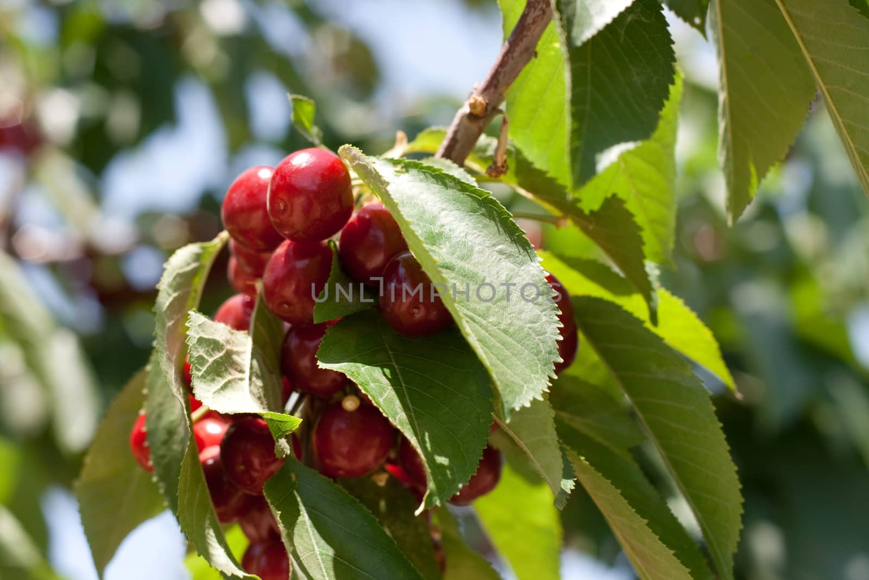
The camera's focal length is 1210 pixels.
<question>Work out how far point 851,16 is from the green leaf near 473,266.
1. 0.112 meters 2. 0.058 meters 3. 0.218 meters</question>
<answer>1</answer>
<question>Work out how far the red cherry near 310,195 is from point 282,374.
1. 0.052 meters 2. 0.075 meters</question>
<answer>1</answer>
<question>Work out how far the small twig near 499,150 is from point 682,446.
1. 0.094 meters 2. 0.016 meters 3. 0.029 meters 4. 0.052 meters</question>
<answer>1</answer>
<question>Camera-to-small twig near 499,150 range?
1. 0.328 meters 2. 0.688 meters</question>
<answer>1</answer>
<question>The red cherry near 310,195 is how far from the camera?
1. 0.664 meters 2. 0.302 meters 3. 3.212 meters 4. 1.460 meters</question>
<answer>2</answer>
